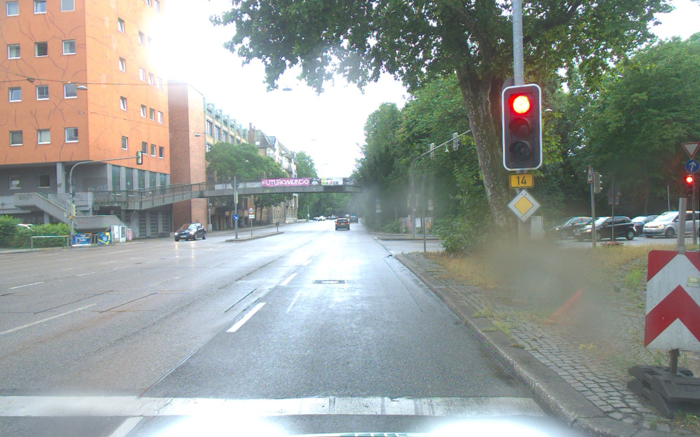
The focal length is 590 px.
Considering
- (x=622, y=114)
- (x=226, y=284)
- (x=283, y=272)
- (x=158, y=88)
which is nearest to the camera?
(x=226, y=284)

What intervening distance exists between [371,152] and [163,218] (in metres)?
26.0

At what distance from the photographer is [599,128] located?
60416 mm

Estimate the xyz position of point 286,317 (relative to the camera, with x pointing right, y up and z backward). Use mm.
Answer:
(-1110, -1560, -9423)

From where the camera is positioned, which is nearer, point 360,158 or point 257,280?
point 257,280

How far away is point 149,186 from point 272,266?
170ft

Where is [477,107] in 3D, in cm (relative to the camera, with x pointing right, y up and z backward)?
(470, 394, -2274)

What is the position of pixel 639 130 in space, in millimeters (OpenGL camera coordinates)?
(27853, 7924, -57725)

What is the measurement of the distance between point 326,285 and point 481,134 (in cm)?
1132

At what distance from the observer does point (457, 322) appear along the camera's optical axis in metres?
8.85

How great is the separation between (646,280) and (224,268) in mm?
12408

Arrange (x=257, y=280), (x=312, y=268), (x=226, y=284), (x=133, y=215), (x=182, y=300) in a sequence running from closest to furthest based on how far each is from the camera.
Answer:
(x=182, y=300) < (x=226, y=284) < (x=257, y=280) < (x=312, y=268) < (x=133, y=215)

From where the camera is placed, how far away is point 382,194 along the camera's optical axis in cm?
6284

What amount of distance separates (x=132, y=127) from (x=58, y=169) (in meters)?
10.1

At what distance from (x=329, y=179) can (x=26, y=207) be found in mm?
34278

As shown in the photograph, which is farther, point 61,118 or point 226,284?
point 61,118

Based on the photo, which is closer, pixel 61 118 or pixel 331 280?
pixel 331 280

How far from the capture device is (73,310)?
33.2 feet

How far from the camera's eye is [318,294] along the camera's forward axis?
11.9 metres

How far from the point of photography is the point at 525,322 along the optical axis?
8.06 m

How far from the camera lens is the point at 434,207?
53624 millimetres

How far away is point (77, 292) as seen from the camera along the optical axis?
13005 mm

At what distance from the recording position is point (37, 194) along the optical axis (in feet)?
174
